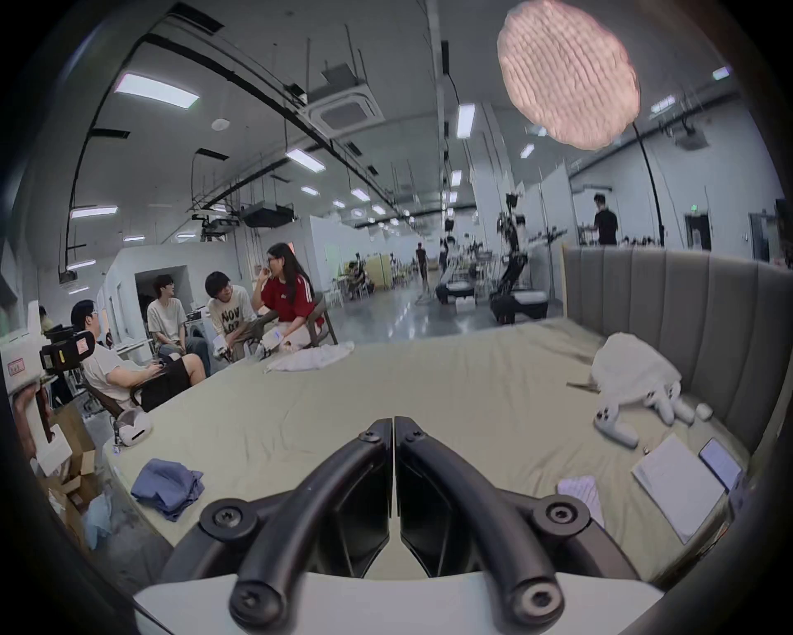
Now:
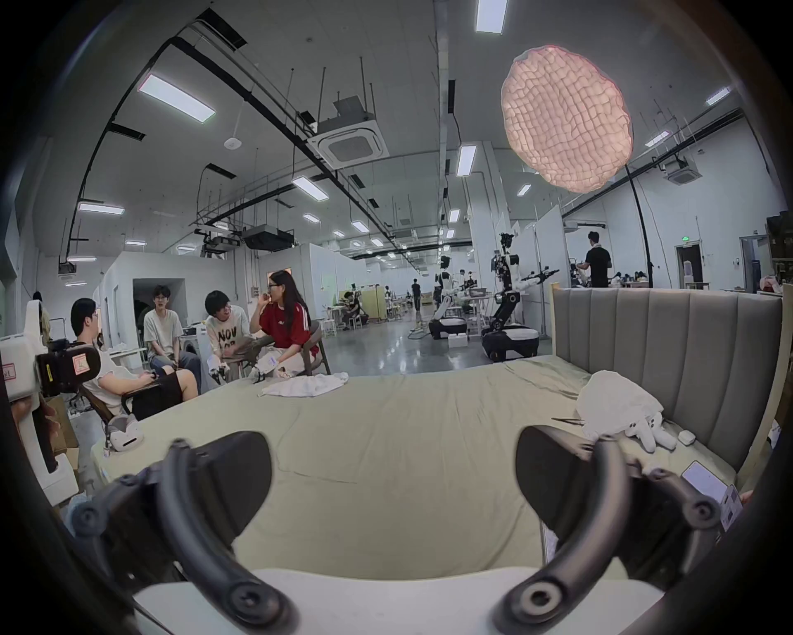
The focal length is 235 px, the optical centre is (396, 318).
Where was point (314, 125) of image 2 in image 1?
[303, 97]
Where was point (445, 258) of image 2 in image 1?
[449, 222]
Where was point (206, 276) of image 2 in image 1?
[208, 260]
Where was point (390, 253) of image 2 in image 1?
[393, 220]
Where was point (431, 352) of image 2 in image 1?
[439, 317]
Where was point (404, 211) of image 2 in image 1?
[404, 176]
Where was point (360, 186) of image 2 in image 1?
[357, 154]
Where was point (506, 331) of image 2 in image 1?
[514, 294]
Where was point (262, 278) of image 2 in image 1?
[264, 255]
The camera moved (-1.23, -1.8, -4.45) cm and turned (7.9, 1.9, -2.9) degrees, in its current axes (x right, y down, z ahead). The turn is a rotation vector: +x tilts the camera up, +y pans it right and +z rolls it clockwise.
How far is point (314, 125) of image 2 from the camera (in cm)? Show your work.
Match in image 1: (303, 97)
Lens distortion: too large to triangulate
Depth by eye ≈ 385.7 cm
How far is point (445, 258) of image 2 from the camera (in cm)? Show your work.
Match in image 1: (449, 222)
Lens distortion: small
Without the rotation = (449, 222) rotated by (-7.9, -1.9, 2.9) degrees = (442, 261)
Disparity in x = 442 − 445 = -3 px, too small to triangulate
Depth by eye ≈ 434.3 cm
